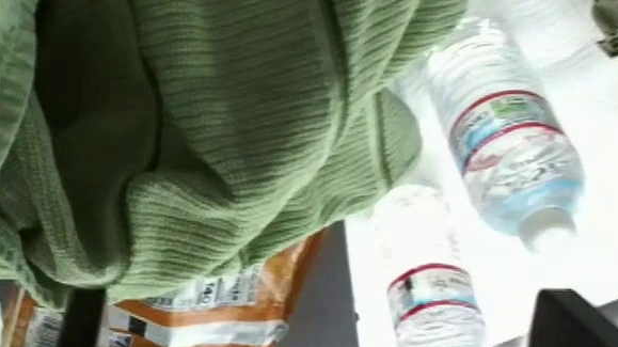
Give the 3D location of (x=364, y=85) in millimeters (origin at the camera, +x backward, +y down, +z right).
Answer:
(-304, -33, 20)

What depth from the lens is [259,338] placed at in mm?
425

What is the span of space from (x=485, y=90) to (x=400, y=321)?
0.232m

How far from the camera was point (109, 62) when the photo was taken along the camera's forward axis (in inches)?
11.90

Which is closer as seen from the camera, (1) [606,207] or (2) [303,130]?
(2) [303,130]

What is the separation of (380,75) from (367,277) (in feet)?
1.499

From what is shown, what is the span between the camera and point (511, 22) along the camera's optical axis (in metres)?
0.586

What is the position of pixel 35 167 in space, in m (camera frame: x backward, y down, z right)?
(-0.285, -0.003, -0.103)

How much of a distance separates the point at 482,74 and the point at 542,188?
0.092 metres

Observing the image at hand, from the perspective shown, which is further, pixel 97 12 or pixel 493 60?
pixel 493 60

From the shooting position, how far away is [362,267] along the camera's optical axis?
2.420 feet

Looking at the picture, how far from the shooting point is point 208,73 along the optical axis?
0.972 ft

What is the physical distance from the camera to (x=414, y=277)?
0.666 meters

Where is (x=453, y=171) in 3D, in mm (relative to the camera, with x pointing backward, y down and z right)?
(-671, -1, 115)

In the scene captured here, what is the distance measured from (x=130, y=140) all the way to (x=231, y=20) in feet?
0.194

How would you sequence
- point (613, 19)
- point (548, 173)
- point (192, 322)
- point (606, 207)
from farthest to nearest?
point (606, 207) > point (613, 19) > point (548, 173) > point (192, 322)

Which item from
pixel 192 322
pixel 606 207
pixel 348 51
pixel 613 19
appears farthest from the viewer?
pixel 606 207

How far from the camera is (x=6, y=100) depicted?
0.267 m

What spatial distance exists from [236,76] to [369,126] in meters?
0.098

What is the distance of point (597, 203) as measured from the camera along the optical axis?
71.1 centimetres

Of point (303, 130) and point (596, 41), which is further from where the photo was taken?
point (596, 41)

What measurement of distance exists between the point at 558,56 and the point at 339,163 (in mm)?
293

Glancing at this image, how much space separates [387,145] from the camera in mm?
394
